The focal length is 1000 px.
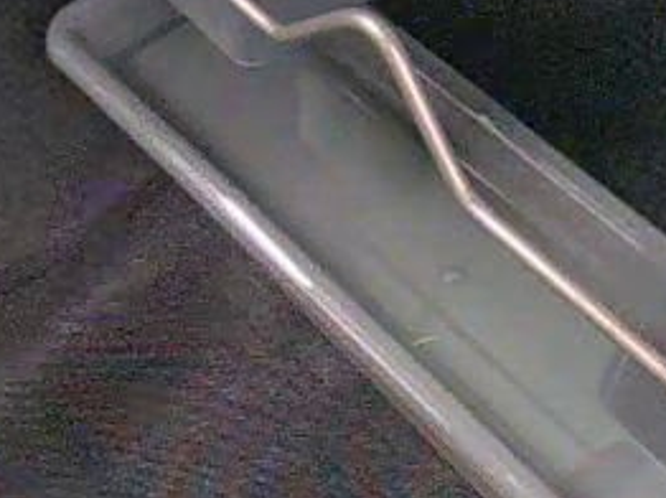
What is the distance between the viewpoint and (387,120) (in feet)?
0.809

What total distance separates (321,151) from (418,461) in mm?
77

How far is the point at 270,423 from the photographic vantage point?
0.704 ft

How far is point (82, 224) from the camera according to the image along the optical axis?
0.796ft

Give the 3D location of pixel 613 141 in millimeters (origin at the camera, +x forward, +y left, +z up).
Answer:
(259, -67, 25)

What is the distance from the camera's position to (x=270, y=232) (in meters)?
0.224

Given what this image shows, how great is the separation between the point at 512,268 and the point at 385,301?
1.13 inches

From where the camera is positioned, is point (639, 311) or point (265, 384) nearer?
point (639, 311)

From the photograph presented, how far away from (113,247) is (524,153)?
0.098 meters

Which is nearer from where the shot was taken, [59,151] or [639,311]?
[639,311]

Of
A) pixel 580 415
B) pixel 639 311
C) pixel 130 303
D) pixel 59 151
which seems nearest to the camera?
pixel 639 311

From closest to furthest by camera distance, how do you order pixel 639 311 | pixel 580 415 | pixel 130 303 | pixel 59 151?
pixel 639 311
pixel 580 415
pixel 130 303
pixel 59 151

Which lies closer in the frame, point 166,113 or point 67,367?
point 67,367

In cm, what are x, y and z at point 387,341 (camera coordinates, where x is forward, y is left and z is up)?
(21.0, -1.1, -1.9)

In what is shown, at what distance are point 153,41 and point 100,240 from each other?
0.179 feet

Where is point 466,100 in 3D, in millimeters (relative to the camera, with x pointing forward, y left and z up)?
(248, -31, 34)

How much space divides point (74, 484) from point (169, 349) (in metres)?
0.038

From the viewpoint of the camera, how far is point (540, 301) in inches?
8.64

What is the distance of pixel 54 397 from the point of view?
216 millimetres

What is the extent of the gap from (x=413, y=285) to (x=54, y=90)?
0.113 meters

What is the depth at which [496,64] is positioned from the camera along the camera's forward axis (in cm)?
27.1

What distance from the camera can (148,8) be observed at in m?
0.263

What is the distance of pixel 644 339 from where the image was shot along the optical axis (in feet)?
0.518
